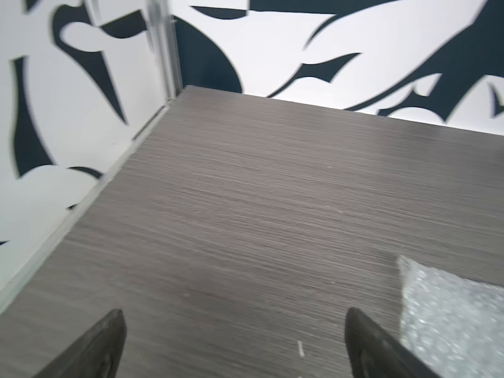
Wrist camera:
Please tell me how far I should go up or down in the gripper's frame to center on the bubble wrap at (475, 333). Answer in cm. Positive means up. -8.6
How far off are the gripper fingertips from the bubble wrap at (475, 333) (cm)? 22.5
